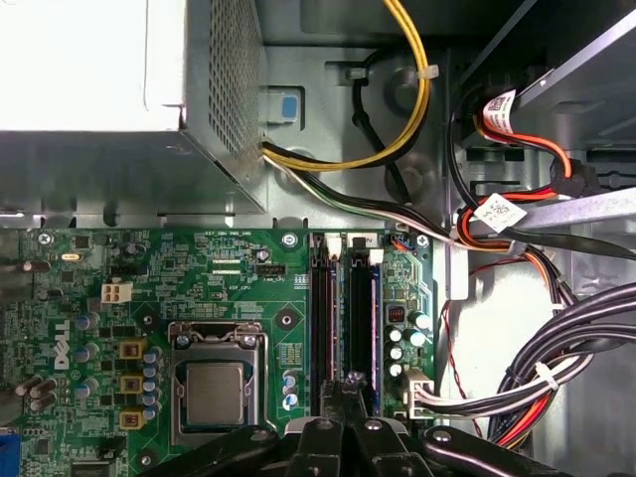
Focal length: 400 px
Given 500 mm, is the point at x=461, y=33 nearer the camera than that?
yes

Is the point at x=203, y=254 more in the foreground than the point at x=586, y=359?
no

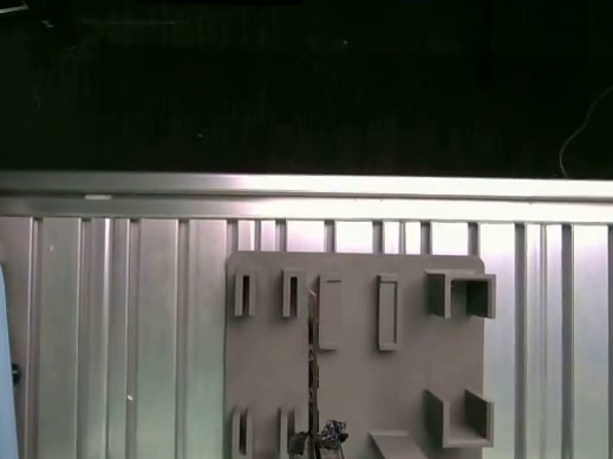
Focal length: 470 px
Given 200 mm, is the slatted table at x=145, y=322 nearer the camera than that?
no

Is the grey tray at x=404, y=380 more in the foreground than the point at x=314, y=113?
yes

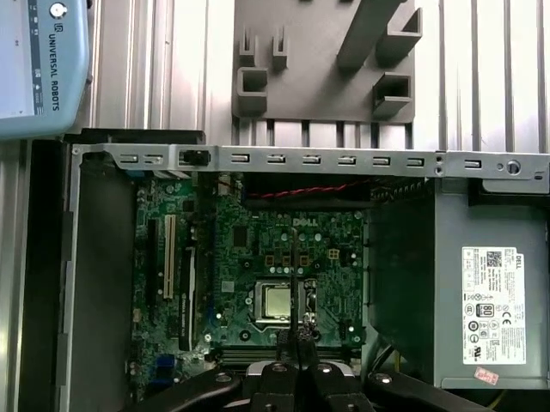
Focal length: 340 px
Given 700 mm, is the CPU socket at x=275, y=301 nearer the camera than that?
yes

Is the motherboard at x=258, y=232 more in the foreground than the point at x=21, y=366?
no

